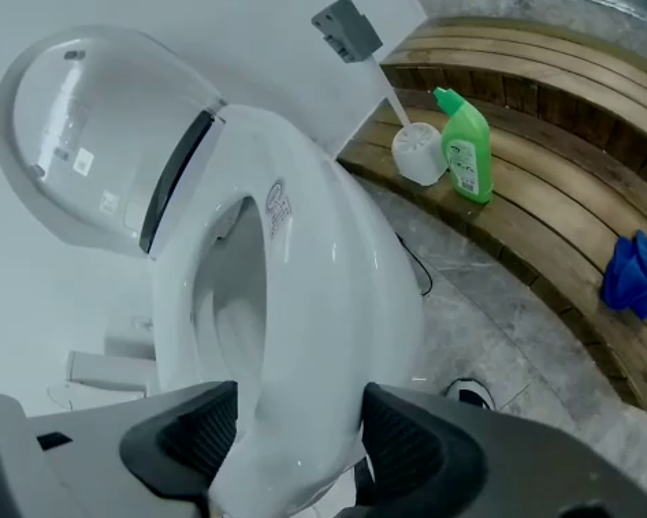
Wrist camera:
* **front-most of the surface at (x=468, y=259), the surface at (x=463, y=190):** The surface at (x=463, y=190)
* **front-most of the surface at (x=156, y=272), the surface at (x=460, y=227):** The surface at (x=156, y=272)
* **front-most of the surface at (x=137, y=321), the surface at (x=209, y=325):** The surface at (x=209, y=325)
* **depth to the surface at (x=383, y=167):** 22.1 in
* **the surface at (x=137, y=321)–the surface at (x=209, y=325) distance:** 24.8 in
